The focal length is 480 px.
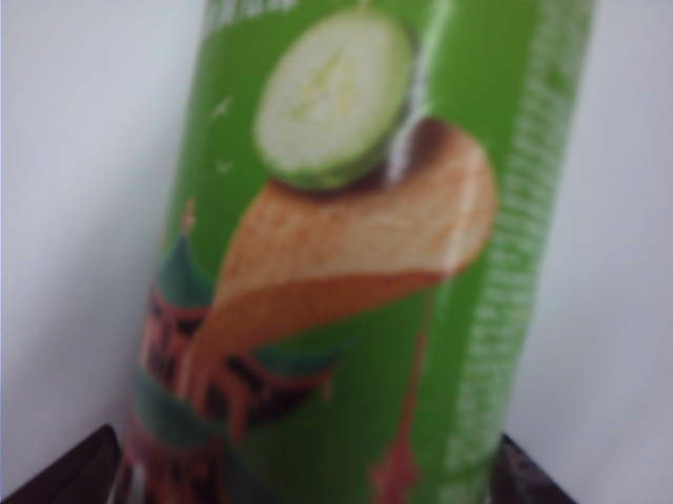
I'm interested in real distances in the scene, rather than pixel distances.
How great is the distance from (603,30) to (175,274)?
0.128 m

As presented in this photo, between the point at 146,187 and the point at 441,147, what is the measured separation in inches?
3.28

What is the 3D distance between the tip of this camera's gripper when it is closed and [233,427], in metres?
0.027

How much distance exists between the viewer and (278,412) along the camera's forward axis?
0.070 meters

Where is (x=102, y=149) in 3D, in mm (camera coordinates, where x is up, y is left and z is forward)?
(26, 62, 122)

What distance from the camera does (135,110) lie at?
12.3 cm

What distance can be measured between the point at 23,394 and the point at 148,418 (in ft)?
0.212

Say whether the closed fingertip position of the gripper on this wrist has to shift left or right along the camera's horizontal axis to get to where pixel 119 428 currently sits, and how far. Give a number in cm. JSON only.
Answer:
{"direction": "left", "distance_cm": 5.0}

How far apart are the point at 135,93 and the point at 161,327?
71mm

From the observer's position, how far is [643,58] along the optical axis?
132mm

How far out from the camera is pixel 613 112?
0.131 metres

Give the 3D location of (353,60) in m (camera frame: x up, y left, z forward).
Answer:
(0.028, -0.001, 0.069)

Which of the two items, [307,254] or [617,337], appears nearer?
[307,254]

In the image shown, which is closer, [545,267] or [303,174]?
[303,174]

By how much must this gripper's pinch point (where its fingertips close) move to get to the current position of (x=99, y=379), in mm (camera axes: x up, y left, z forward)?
(5, 54, 29)

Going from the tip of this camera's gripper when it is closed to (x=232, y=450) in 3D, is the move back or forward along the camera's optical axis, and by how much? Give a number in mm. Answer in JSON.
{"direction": "back", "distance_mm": 23}

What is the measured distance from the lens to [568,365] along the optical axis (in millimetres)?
132

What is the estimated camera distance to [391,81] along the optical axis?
0.226 ft

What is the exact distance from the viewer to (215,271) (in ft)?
0.245

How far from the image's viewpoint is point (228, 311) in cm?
7.3

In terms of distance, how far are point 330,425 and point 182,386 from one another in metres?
0.025

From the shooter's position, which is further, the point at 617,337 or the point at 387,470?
the point at 617,337

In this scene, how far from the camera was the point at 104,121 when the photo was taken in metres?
0.122

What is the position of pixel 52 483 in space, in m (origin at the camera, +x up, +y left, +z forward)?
(-0.037, 0.047, 0.077)
